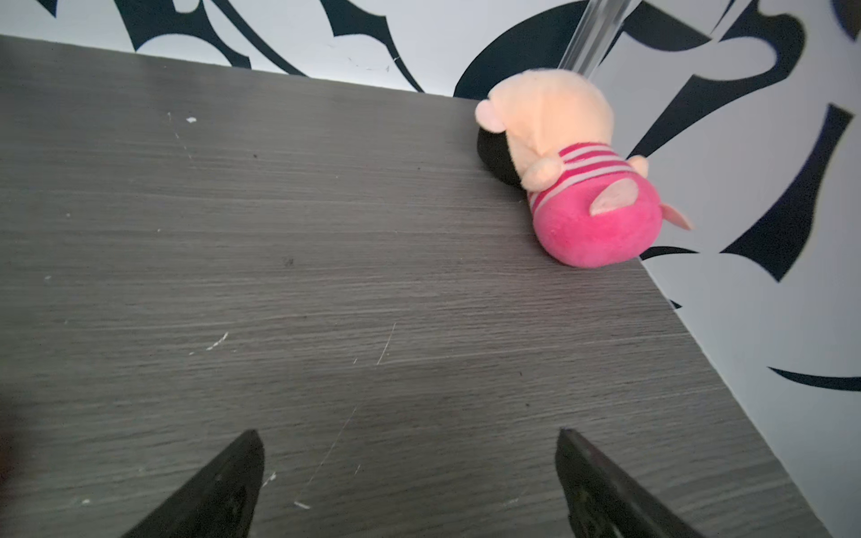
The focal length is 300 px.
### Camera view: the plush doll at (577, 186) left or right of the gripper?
Right.

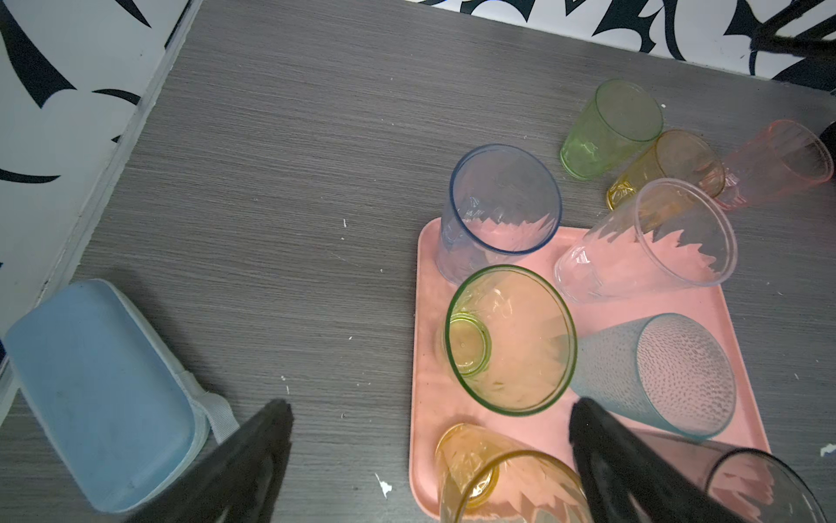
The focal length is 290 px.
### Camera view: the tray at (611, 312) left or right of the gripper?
Right.

